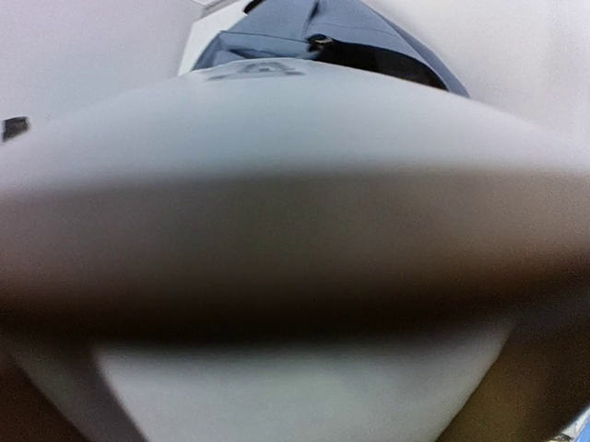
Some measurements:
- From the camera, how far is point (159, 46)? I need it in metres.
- 0.576 m
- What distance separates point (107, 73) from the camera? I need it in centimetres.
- 52.4 cm
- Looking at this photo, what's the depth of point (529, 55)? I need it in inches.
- 6.1 in
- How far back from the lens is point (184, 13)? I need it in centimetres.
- 57.9 cm
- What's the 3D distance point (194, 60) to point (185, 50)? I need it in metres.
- 0.081 m
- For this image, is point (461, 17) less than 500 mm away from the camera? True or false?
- true
